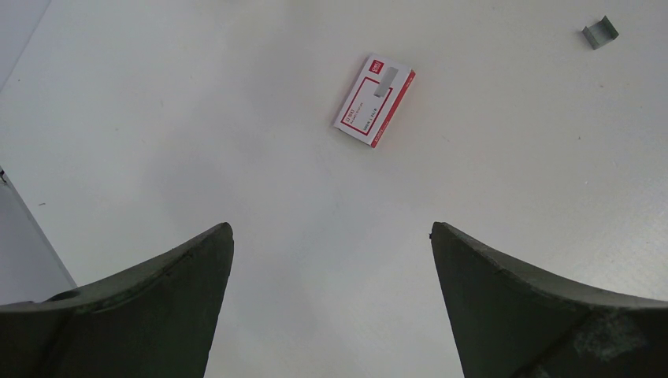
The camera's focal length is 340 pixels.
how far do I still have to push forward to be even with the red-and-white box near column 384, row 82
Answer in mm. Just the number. 164
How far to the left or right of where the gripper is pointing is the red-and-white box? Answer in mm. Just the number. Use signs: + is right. 42
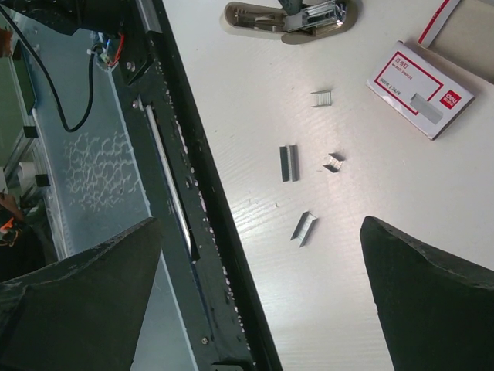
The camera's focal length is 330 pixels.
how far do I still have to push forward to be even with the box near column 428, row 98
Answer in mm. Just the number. 114
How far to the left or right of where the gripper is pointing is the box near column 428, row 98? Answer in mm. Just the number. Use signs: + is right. 119
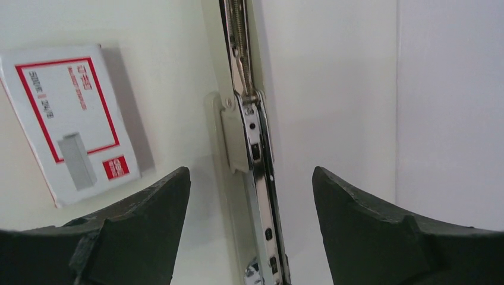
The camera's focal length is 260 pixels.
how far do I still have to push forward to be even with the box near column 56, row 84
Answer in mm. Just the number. 9
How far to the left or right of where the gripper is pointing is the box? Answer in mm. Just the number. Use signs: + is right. -84
